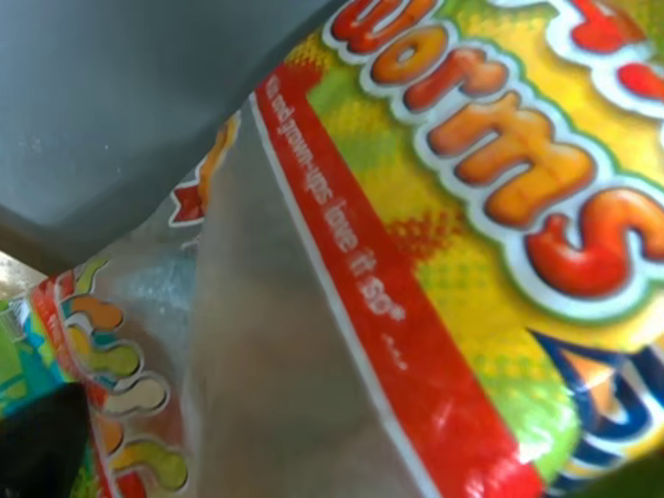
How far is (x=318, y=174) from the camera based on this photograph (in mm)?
79

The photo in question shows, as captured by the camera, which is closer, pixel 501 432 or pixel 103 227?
pixel 501 432

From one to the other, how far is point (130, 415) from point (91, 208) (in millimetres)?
60

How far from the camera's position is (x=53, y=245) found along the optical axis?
11.9 centimetres

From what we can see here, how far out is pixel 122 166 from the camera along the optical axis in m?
0.110

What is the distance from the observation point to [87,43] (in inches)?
3.93

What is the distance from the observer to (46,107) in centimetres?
10.5

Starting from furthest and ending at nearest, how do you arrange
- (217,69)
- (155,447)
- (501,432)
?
(217,69)
(155,447)
(501,432)

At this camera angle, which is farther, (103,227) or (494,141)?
(103,227)

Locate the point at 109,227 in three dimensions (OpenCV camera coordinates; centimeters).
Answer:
(-5.9, -0.6, 11.6)

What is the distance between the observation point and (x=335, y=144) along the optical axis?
0.080 m

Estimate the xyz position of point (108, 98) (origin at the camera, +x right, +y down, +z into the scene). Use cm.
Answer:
(-5.3, -3.6, 10.4)

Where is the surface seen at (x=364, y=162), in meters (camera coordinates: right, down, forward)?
(0.005, -0.015, 0.076)

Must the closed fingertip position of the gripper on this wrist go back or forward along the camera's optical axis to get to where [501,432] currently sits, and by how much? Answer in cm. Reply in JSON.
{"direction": "back", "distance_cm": 3.8}

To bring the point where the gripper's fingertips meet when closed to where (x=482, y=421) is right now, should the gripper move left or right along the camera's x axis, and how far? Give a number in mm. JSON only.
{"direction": "right", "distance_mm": 25}

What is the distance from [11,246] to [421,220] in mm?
111

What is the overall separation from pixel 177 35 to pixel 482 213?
0.256 feet

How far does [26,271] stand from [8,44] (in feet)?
0.182

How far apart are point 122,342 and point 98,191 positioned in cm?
4.4

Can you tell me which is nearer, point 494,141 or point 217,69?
point 494,141

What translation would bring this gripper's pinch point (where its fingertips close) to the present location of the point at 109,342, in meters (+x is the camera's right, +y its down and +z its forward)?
(-0.041, -0.014, -0.003)

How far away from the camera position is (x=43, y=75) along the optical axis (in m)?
0.103

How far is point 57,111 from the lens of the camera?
10.6cm

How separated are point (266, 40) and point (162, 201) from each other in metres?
0.046

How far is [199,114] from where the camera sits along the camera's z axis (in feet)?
0.344

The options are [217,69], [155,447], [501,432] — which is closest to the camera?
[501,432]

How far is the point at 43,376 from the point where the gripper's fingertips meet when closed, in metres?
0.058
